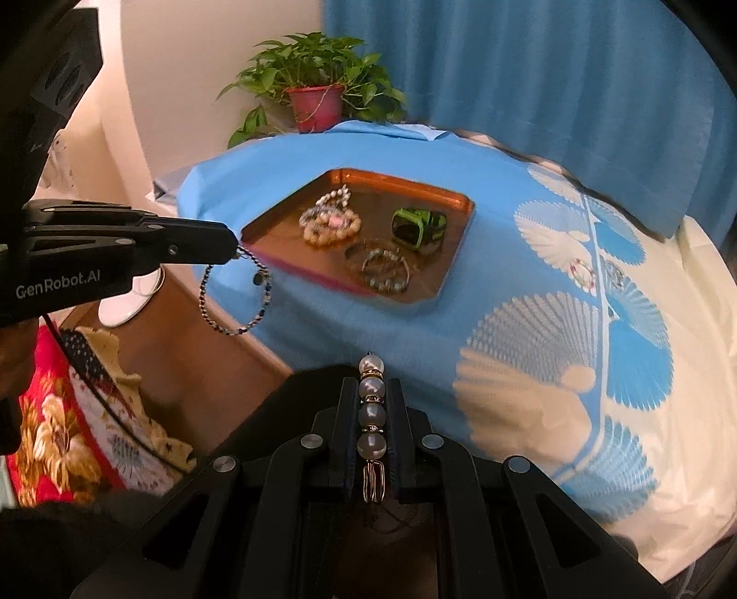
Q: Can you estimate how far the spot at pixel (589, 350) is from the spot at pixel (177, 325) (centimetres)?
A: 113 cm.
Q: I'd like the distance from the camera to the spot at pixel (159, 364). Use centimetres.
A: 76 cm.
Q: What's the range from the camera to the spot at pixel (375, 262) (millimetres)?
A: 304 mm.
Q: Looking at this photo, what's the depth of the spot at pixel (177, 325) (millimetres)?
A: 869 mm.
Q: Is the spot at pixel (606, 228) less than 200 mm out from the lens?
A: No.
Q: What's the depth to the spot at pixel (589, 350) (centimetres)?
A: 23 cm.
